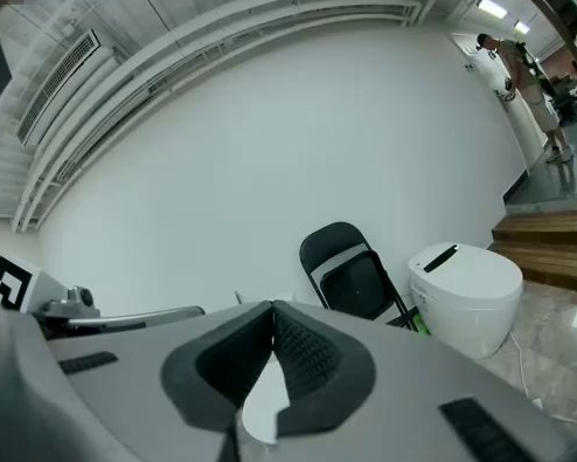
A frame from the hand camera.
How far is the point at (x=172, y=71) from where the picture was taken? about 1057 millimeters
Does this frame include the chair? yes
